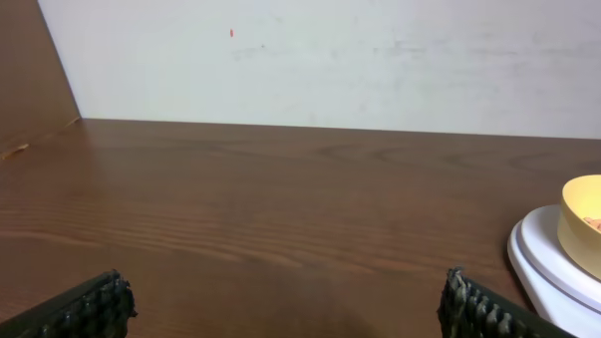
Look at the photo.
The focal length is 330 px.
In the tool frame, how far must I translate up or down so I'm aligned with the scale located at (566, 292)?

down by 12.2 cm

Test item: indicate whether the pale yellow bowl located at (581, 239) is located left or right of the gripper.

right

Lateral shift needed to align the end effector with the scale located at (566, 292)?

right by 22.3 cm

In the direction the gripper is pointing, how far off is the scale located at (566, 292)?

12.1 cm

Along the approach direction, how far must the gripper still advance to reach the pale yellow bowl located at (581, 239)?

13.9 cm

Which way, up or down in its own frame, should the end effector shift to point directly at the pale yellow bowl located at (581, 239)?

down

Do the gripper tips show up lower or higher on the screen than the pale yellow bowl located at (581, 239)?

lower

